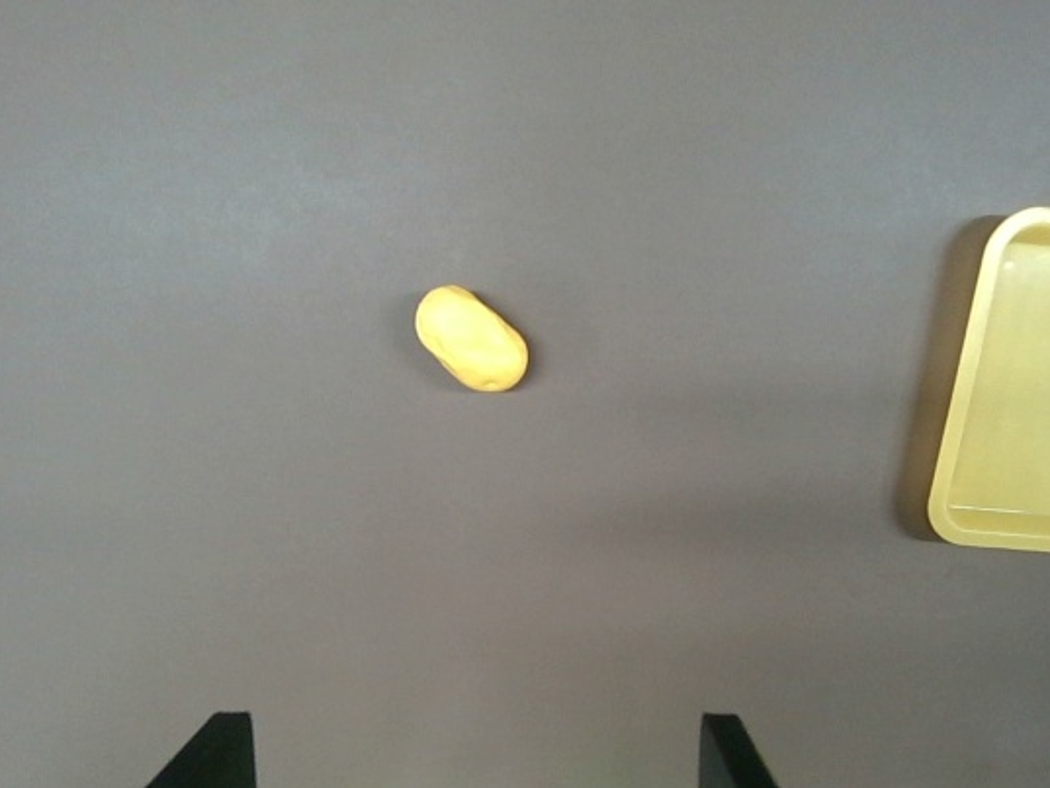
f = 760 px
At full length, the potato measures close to 89mm.
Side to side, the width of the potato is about 52mm.
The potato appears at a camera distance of 539mm.
